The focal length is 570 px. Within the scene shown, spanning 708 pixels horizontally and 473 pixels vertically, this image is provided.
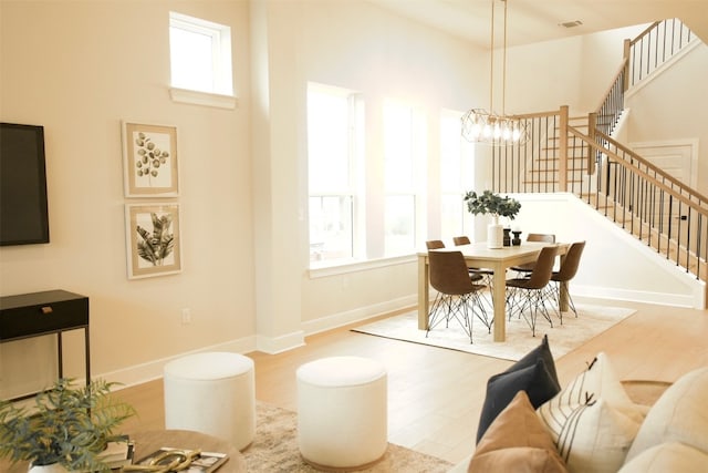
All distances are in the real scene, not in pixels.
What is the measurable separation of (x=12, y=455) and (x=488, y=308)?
581 cm

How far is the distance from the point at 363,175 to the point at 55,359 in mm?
3641

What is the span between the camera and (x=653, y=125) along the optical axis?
933cm

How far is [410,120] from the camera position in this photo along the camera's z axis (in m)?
7.38

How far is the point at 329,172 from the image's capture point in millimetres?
6160

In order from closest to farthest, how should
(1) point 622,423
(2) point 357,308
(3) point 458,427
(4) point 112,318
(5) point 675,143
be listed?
(1) point 622,423 → (3) point 458,427 → (4) point 112,318 → (2) point 357,308 → (5) point 675,143

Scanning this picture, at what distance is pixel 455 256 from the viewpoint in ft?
17.5

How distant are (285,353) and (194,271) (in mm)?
1082

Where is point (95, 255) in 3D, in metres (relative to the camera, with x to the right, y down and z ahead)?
(-1.83, 0.13, 4.03)

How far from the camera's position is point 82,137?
12.9 feet

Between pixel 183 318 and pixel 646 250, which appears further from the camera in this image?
pixel 646 250

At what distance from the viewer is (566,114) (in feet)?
25.7

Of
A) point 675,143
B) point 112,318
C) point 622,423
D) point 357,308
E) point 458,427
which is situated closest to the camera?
point 622,423

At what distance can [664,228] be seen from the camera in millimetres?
9250

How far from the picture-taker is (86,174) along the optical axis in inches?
156

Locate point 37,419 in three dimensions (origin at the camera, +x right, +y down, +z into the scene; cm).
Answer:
(-96, 55, 172)

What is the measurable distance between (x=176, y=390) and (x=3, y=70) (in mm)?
2289

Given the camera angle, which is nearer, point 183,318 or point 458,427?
point 458,427

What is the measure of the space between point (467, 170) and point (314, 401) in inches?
246

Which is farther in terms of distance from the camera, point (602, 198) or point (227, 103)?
point (602, 198)

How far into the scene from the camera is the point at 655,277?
7078mm

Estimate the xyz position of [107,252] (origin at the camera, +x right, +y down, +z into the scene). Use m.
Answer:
(-1.77, 0.11, 4.10)

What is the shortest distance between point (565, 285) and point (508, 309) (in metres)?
0.72
